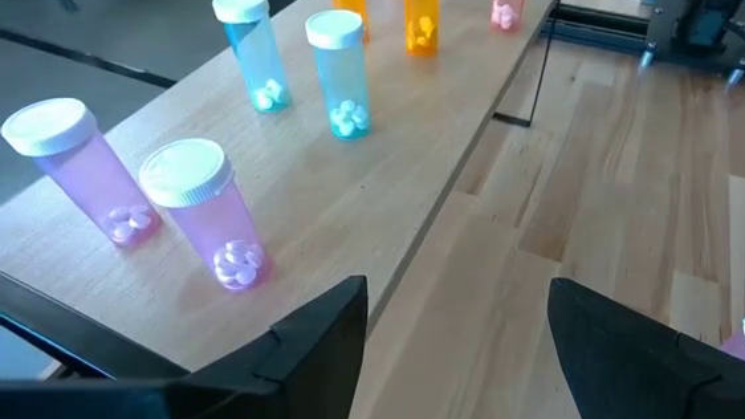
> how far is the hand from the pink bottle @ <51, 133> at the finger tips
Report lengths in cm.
about 15.6cm
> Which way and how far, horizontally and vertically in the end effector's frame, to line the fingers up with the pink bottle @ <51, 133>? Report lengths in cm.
left by 14.2cm; up by 3.4cm
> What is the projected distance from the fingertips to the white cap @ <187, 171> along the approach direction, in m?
about 0.037m
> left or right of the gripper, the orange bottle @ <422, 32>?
left
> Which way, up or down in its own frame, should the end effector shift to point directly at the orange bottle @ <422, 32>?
up
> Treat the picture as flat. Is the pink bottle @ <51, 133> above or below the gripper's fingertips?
above
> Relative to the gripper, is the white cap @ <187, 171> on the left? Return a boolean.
true
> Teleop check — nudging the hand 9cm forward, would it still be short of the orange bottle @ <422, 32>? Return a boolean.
true
